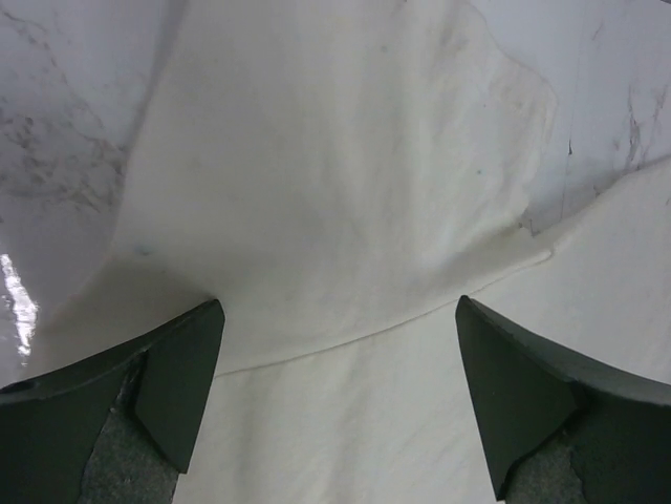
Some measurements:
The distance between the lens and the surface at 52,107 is 0.118 metres.
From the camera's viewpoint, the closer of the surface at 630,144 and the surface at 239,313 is the surface at 239,313.
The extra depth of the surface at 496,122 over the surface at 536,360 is 0.119 metres.
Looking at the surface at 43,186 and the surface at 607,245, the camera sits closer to the surface at 43,186.
